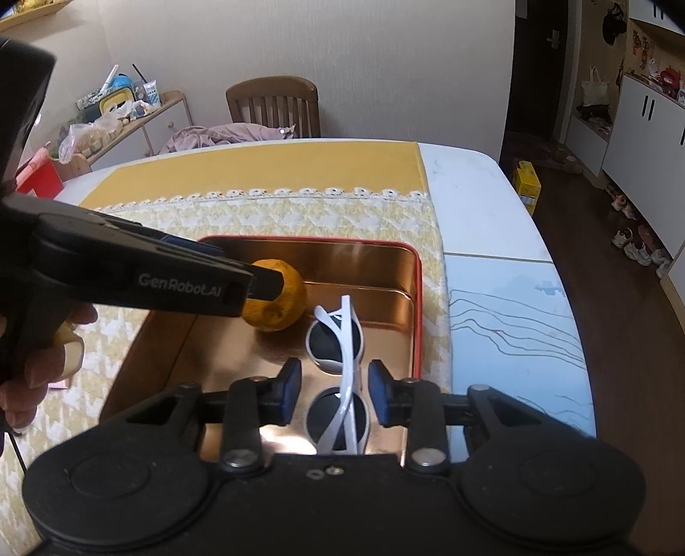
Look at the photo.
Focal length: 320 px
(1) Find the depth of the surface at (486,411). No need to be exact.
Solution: 72 mm.
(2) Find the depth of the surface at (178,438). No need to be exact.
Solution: 61 mm.
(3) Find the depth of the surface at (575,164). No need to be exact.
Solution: 1834 mm.
